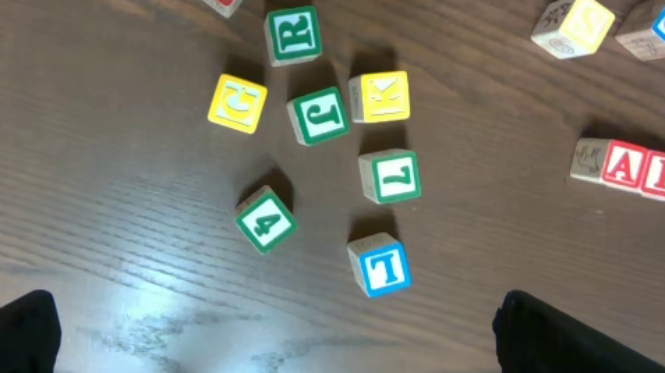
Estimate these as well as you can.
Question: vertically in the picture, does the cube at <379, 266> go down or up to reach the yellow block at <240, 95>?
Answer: up

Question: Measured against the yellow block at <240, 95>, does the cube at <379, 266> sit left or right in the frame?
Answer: right

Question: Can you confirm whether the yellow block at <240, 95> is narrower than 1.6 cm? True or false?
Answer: false

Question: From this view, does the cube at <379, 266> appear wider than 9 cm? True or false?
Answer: false

